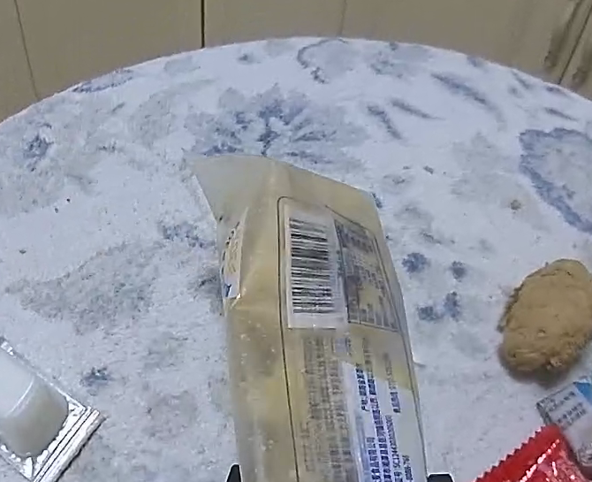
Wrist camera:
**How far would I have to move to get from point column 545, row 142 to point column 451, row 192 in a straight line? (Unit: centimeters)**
Approximately 7.9cm.

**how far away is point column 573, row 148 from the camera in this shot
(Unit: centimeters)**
Approximately 27.1cm.

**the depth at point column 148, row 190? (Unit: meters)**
Approximately 0.216m.

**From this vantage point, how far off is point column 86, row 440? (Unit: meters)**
Approximately 0.146m.

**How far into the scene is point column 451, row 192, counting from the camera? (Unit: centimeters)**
Approximately 23.6cm.

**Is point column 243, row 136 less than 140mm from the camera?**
No.

